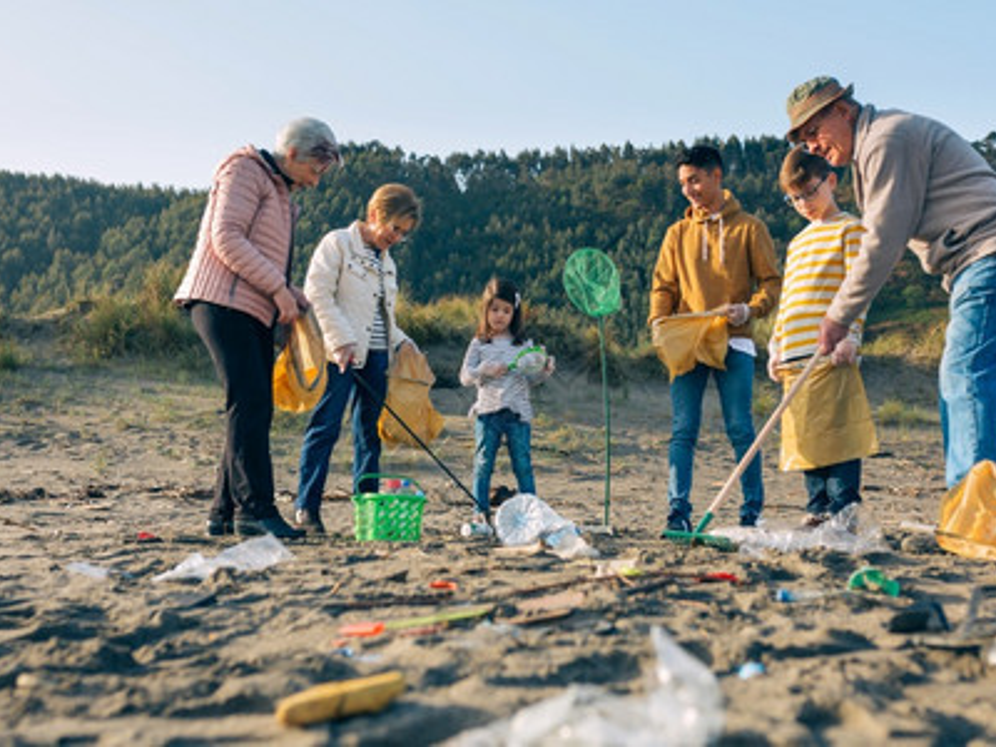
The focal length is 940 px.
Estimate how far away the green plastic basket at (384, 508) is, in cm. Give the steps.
Edge pixels: (352, 502), (426, 502)
True size: about 32.0 cm
Apparent size = 426 - 352 = 74 px
Depth = focal length * true size / apparent size = 940 * 32.0 / 74 = 406.5 cm
